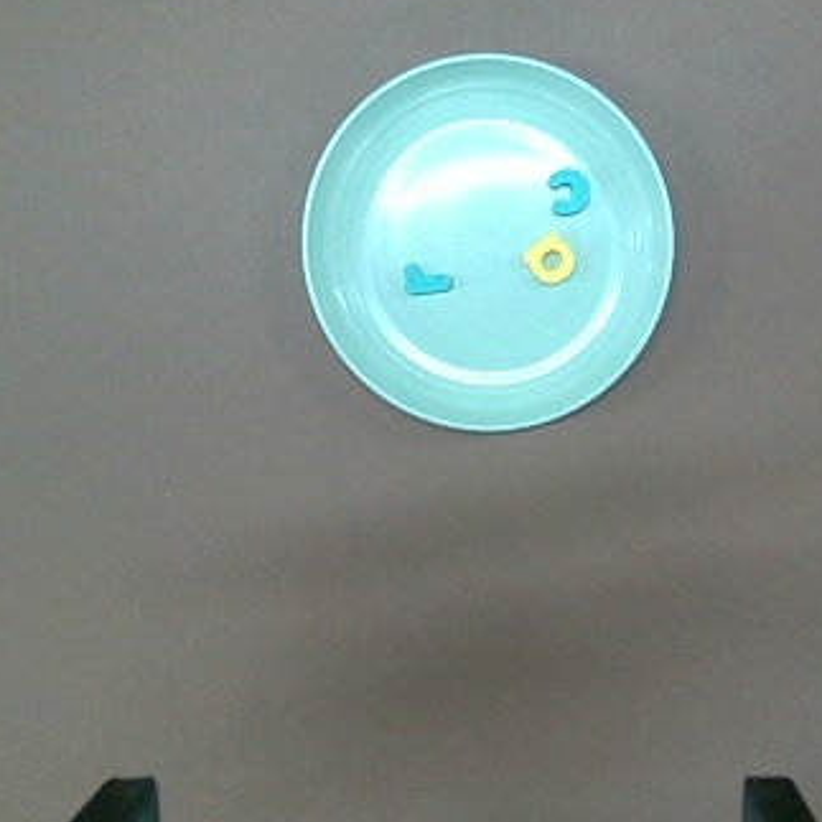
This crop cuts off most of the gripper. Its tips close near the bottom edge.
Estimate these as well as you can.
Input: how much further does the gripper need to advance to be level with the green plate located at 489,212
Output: Roughly 0.390 m ahead of the tips.
